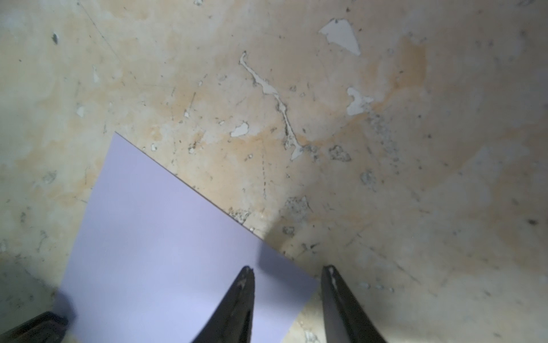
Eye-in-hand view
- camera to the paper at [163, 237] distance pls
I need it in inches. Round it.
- 5 inches.
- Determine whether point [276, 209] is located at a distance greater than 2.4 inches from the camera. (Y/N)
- Y.
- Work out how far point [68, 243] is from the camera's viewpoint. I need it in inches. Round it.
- 5 inches.
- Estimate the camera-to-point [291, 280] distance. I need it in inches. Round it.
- 4 inches.
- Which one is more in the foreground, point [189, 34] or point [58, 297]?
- Point [189, 34].
